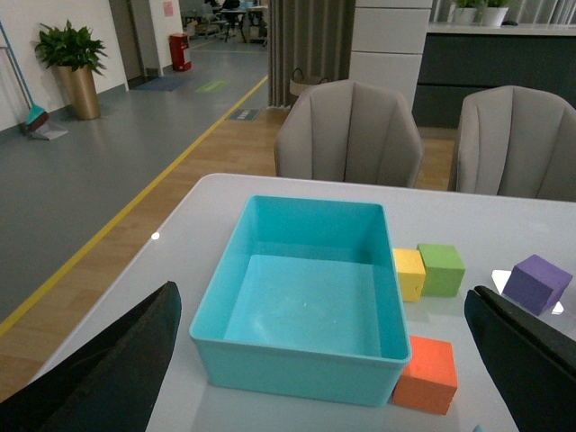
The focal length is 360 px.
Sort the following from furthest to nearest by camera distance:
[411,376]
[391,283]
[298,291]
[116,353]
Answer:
[298,291] > [391,283] > [411,376] > [116,353]

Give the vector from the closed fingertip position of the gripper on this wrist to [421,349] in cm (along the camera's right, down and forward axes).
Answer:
(14.9, 13.0, 32.1)

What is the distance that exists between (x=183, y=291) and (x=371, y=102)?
0.70 metres

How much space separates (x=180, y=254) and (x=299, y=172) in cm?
45.6

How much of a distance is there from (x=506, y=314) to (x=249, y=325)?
477 mm

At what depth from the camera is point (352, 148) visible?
1001mm

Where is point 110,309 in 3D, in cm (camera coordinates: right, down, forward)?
(-27.8, 13.8, 55.9)

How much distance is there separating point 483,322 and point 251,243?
58.4cm

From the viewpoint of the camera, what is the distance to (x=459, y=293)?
592mm

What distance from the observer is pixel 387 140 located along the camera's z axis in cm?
97.3

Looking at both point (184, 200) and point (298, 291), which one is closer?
point (298, 291)

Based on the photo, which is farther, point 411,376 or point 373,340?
point 373,340

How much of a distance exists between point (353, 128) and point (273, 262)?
51.4cm

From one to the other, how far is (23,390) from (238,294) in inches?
20.86

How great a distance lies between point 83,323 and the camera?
534 millimetres

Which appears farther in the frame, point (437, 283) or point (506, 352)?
point (437, 283)

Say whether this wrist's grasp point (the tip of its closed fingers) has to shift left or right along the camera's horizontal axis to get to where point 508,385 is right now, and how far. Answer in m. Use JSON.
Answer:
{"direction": "right", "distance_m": 0.043}

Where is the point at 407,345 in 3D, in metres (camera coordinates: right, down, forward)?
(0.127, 0.132, 0.380)

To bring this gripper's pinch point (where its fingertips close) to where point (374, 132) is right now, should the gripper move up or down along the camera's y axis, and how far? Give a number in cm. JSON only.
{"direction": "up", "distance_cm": 26.3}

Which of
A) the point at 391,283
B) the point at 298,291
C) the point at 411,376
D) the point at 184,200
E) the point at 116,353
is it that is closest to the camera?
the point at 116,353

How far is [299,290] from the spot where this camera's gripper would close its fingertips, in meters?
0.50

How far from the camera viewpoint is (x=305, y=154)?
3.303ft

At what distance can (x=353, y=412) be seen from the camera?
42.4 cm

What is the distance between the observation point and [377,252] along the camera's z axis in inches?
23.87

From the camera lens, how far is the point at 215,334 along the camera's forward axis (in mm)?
471

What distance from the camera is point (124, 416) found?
7.4 cm

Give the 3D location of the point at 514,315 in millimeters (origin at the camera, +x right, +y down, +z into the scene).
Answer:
(53, 22, 83)
